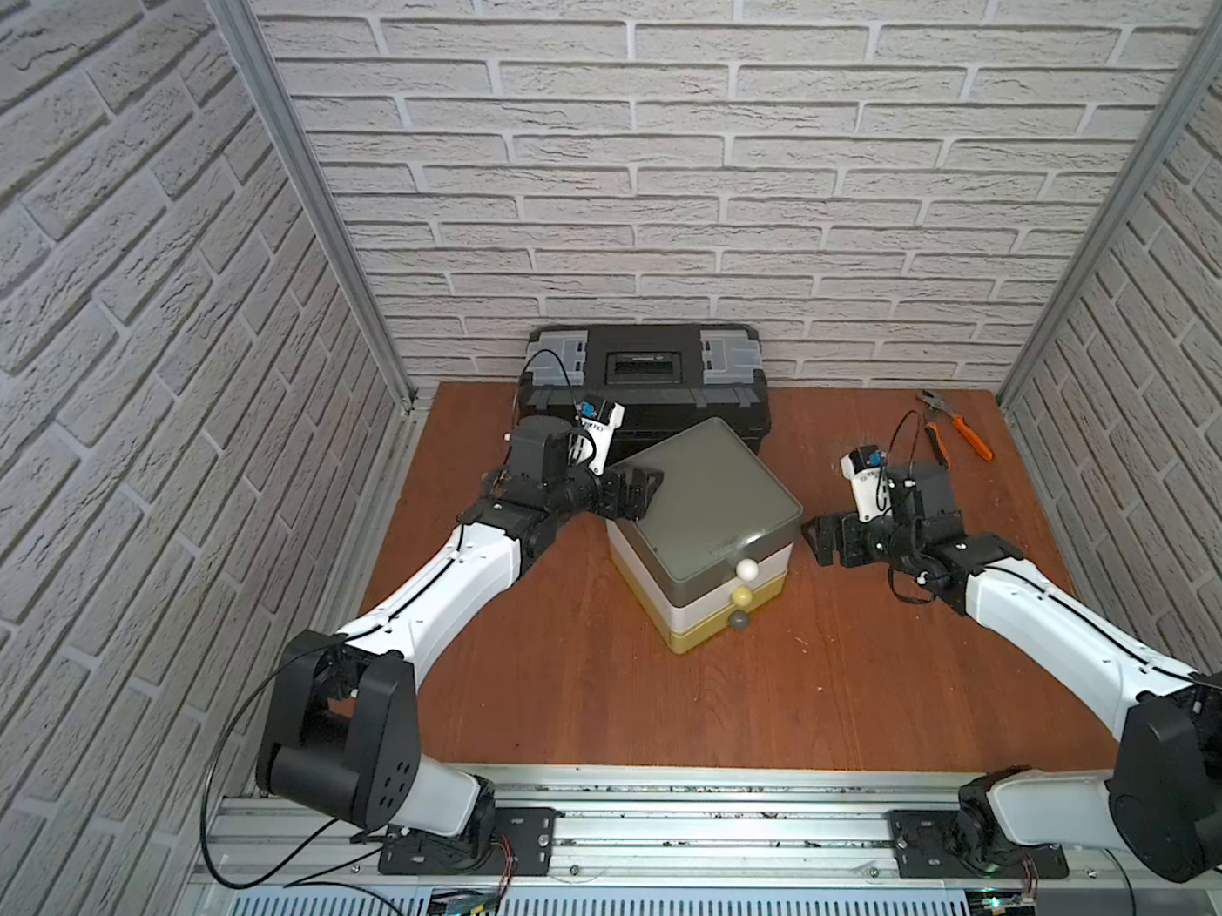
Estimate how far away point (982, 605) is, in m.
0.587
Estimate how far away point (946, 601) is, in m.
0.635
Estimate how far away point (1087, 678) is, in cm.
49.1
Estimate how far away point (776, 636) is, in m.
0.931
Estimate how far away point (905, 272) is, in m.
1.062
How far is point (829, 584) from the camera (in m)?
0.977
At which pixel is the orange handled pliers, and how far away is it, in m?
(932, 419), 1.197 m
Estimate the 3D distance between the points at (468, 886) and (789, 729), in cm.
43.4
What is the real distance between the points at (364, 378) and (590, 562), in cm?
53.9
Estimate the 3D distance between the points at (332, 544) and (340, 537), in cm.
2.7
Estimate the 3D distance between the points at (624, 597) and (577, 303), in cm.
51.5
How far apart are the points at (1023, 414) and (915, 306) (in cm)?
32.8
